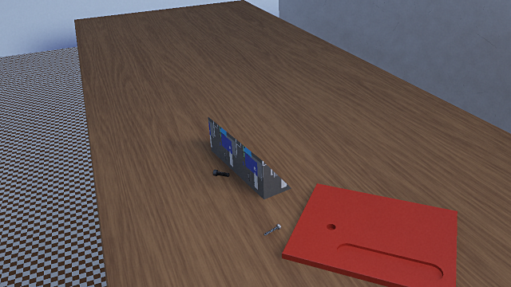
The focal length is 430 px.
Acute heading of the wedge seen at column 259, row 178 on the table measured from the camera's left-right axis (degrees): 58
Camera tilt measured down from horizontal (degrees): 30
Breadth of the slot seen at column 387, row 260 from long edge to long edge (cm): 2.5
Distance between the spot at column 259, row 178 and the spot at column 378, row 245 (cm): 17.2
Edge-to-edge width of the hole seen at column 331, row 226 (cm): 1.1
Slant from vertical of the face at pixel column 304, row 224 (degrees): 90
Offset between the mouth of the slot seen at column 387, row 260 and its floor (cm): 0.4
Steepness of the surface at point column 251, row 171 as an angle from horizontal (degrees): 90
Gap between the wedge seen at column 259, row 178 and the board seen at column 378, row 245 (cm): 3.2
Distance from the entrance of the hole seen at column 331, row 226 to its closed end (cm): 0.7
